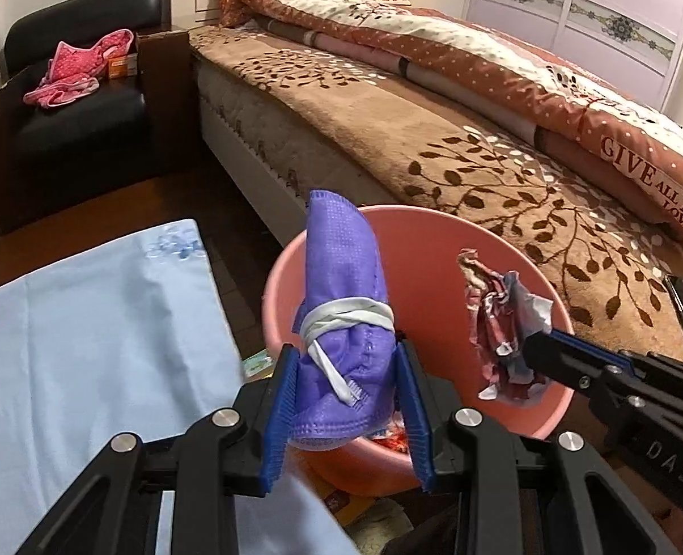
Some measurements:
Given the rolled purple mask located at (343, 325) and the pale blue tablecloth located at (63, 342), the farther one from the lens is the pale blue tablecloth.
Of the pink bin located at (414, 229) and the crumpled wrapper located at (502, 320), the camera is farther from the pink bin.
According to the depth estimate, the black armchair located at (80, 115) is eighty-two centimetres from the camera.
